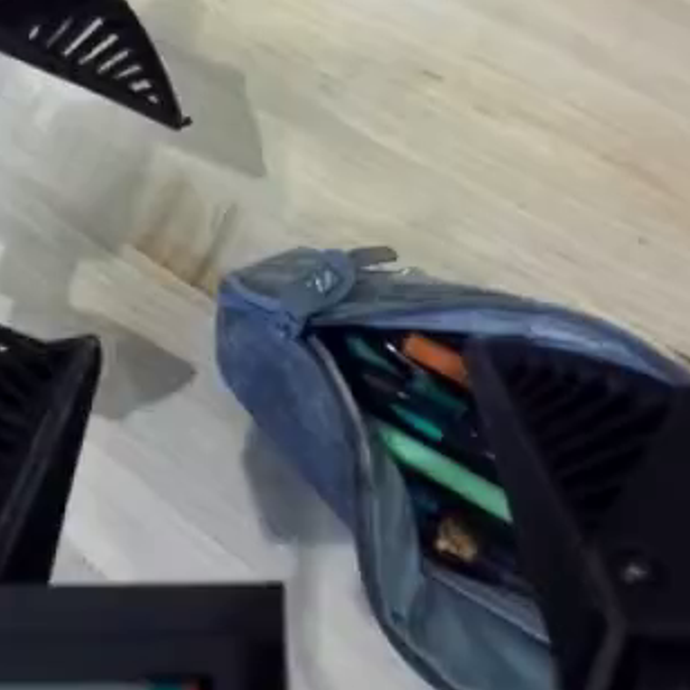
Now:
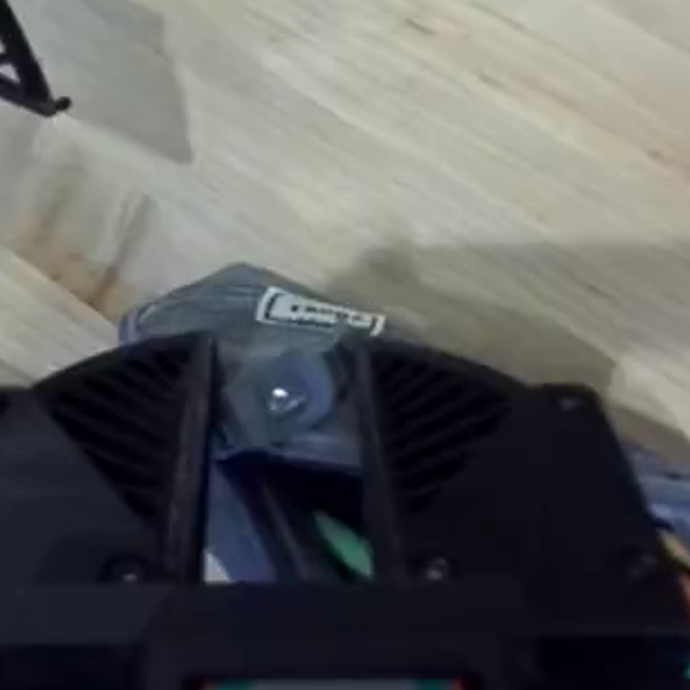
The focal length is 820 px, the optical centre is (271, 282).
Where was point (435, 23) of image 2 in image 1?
[442, 71]
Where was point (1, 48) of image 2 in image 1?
[149, 84]
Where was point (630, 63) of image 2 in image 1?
[585, 94]
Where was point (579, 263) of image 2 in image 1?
[553, 238]
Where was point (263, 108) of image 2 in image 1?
[317, 137]
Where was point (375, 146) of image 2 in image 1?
[400, 160]
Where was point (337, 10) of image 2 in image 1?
[370, 65]
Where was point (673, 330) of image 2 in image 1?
[625, 285]
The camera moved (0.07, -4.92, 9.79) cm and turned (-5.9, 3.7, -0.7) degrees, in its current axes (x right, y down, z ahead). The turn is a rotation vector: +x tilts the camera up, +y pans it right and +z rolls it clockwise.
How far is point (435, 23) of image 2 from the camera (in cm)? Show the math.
Same point in image 1: (442, 71)
Lens distortion: small
Without the rotation = (442, 71) rotated by (5.9, -3.7, 0.7) degrees = (395, -17)
Parallax in x = 395 − 435 = -40 px
Pixels from centre = 395 − 271 = 124 px
Depth = (focal length × move right − pixels from centre × move ahead) ÷ parallax = (820 × 0.07 − 124 × 9.79) ÷ (-40) = (57.4 − 1213.96) ÷ (-40) = -1156.56 ÷ (-40) = 28.9 cm
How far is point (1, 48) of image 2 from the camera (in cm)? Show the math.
Same point in image 1: (149, 84)
Lens distortion: small
Without the rotation = (149, 84) rotated by (5.9, -3.7, 0.7) degrees = (93, -13)
Parallax in x = 93 − 1 = 92 px
Pixels from centre = 93 − 271 = -178 px
Depth = (focal length × move right − pixels from centre × move ahead) ÷ parallax = (820 × 0.07 − (-178) × 9.79) ÷ 92 = (57.4 − (-1742.62)) ÷ 92 = 1800.02 ÷ 92 = 19.6 cm
